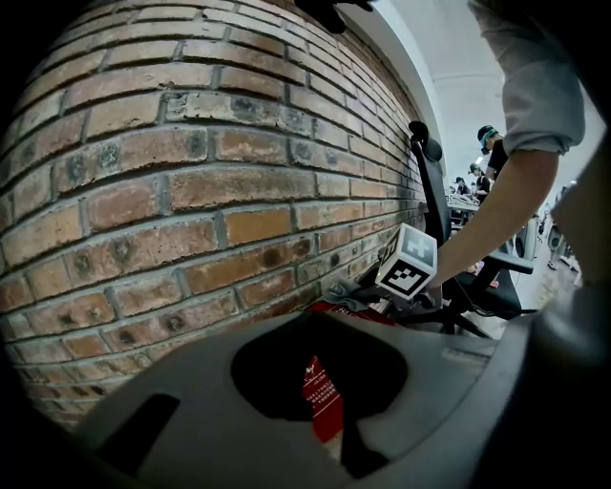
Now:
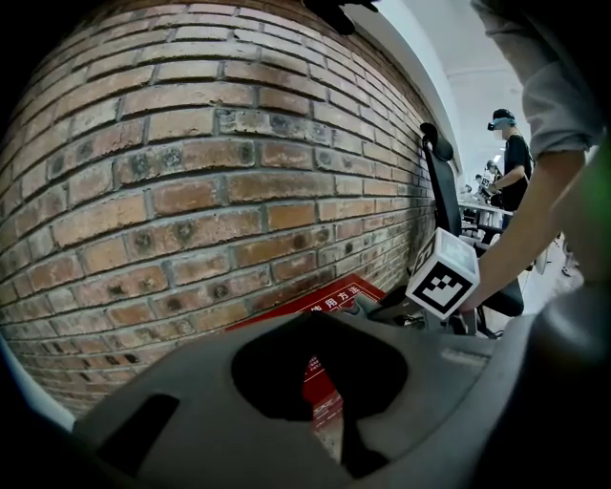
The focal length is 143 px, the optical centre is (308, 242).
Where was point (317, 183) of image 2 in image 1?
[293, 183]
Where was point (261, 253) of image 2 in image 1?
[220, 275]
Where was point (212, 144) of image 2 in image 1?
[154, 136]
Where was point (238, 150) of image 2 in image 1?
[185, 141]
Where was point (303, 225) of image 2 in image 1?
[275, 237]
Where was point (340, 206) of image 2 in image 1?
[323, 211]
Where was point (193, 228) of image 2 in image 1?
[131, 247]
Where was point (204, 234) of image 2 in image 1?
[145, 254]
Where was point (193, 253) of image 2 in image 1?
[135, 278]
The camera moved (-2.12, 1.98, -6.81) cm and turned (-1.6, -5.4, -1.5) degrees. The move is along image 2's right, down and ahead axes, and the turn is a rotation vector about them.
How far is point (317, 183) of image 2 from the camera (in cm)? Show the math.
Match in image 1: (293, 183)
Lens distortion: small
With the camera's turn undone = (293, 183) rotated by (1.6, 5.4, 1.5) degrees = (308, 178)
Disparity in x = 308 - 317 = -9 px, too small to triangulate
Estimated depth ≈ 30.7 cm
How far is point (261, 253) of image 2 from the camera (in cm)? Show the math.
Match in image 1: (220, 275)
Lens distortion: too large to triangulate
Estimated depth ≈ 27.6 cm
